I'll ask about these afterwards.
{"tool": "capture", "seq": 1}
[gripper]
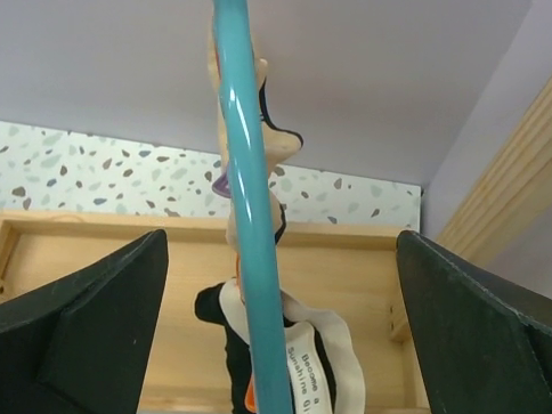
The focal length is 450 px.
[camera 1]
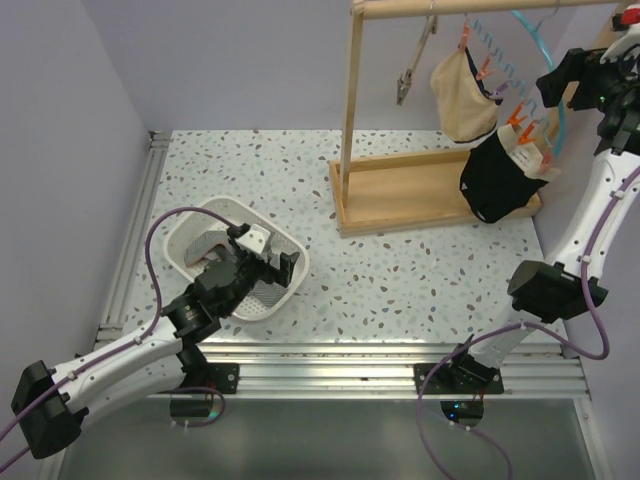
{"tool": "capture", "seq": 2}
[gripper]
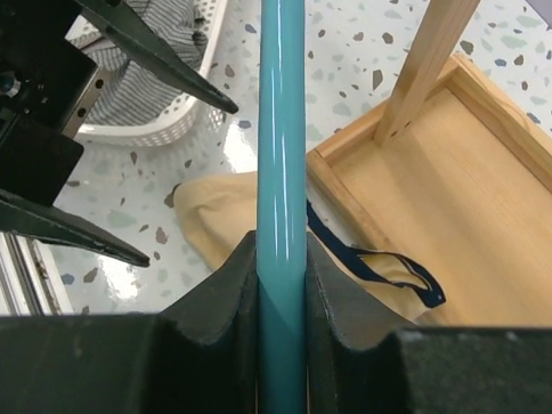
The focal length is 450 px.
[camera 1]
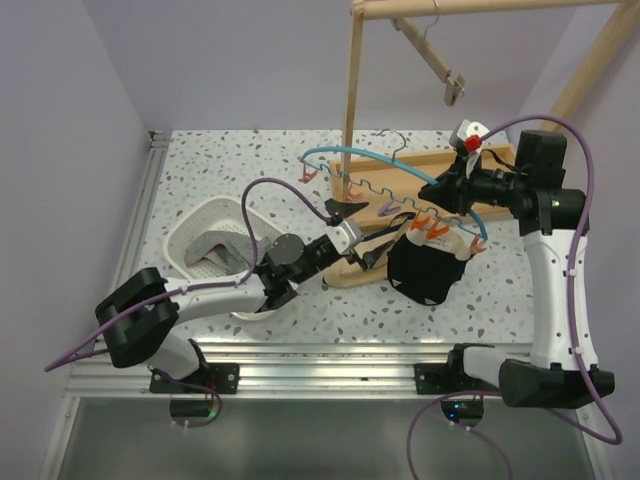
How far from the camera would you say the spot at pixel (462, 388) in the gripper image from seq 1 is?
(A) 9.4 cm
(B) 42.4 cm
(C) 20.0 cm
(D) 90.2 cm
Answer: (A)
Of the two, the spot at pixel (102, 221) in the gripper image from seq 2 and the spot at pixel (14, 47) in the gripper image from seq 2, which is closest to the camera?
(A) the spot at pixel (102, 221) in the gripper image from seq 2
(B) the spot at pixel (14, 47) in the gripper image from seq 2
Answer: (B)
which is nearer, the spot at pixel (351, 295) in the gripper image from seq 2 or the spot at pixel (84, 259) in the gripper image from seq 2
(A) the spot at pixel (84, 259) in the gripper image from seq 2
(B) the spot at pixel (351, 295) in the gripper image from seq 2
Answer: (B)
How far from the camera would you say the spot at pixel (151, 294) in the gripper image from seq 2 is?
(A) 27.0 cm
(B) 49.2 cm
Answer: (B)
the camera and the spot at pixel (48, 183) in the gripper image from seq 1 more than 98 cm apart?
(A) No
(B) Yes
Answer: (A)
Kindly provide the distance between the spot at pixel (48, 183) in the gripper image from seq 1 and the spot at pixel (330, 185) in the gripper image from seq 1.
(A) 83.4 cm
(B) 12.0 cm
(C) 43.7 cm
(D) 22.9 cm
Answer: (C)
